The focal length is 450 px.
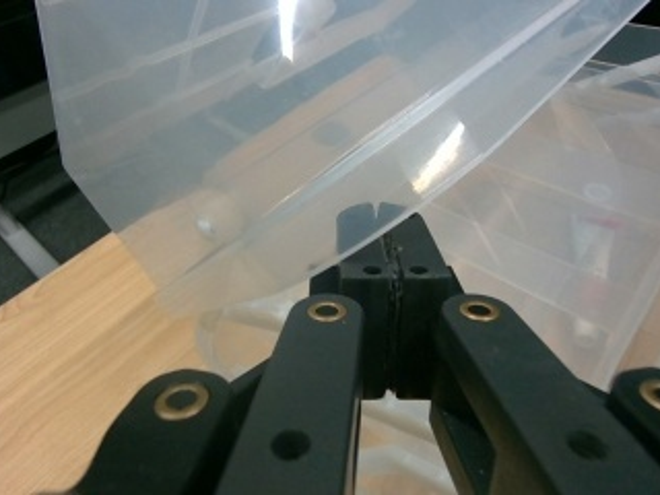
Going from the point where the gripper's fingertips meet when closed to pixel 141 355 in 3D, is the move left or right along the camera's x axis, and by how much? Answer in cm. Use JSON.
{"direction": "left", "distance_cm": 15.0}

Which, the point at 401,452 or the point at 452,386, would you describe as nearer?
the point at 452,386

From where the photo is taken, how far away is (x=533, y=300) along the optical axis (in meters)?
0.313

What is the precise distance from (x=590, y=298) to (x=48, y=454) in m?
0.374

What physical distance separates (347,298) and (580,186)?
0.386m

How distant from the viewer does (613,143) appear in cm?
43.8

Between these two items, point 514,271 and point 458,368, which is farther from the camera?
point 514,271

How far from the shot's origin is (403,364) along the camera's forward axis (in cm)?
9.0

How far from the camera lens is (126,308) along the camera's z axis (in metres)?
0.364

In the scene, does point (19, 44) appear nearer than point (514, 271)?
No

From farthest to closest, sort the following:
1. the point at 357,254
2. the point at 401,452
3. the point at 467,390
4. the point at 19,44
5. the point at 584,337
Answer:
the point at 19,44 → the point at 584,337 → the point at 401,452 → the point at 357,254 → the point at 467,390

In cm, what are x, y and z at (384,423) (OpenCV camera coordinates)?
(3.4, 10.8, 27.2)

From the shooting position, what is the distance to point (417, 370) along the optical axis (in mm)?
90

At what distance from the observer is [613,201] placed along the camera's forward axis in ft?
1.247

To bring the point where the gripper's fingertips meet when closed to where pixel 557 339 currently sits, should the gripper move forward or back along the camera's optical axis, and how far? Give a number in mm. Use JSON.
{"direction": "forward", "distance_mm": 178}

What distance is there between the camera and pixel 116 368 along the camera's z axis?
1.064 ft

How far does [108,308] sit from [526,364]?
1.212 feet

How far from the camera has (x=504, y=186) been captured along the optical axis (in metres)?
0.404

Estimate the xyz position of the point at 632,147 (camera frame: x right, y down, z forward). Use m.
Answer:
(0.299, -0.099, 0.431)

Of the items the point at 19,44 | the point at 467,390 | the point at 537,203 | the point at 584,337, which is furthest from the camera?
the point at 19,44

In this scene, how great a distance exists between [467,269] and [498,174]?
12.9 cm

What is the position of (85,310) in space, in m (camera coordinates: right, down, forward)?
(-0.198, 0.051, 0.367)

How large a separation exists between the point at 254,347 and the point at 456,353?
0.272 metres

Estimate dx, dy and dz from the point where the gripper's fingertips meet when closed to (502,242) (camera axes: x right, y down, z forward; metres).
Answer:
(0.125, -0.006, 0.244)

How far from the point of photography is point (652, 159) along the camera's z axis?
1.363 ft

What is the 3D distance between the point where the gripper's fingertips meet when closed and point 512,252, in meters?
0.268
